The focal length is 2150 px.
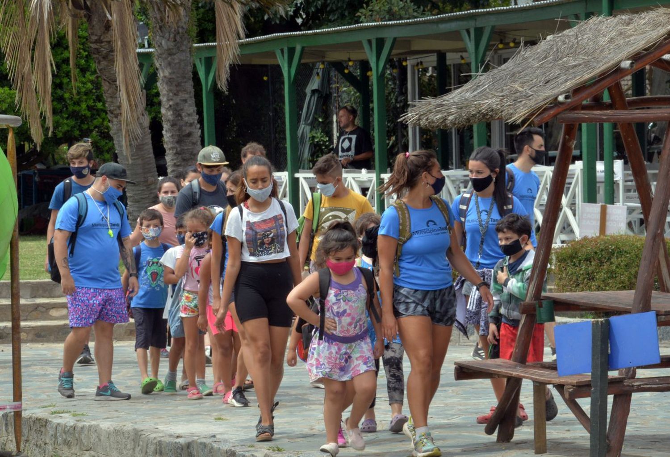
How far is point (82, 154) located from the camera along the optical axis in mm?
18547

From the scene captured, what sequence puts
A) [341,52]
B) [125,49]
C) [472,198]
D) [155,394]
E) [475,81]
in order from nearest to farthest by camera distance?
[475,81], [472,198], [155,394], [125,49], [341,52]

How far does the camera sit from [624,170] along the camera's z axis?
27.7 m

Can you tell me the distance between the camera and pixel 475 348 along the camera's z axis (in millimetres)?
19312

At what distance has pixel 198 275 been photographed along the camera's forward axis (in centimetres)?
1725

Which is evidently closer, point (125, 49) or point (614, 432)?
point (614, 432)

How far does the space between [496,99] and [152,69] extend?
28.0 m

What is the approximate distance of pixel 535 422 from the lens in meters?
11.8

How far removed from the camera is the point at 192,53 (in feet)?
111

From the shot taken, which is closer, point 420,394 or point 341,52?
point 420,394

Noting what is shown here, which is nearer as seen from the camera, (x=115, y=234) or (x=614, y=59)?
(x=614, y=59)

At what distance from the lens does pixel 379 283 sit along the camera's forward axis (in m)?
12.6

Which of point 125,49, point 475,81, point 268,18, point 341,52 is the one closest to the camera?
point 475,81

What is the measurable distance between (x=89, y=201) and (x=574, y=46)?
6.12 metres

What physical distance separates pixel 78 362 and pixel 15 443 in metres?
6.87

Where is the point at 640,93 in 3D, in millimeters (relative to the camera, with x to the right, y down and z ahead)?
(4625, -2040, 32562)

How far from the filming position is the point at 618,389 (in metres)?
10.6

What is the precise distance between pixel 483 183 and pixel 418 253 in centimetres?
205

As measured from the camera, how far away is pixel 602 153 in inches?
1291

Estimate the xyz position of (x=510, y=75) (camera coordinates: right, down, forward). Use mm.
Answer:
(991, -864, 12133)

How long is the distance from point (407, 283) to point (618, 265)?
876 cm

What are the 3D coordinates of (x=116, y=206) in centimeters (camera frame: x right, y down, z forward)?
(-179, -18, 1766)

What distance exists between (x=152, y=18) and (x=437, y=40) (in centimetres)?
528
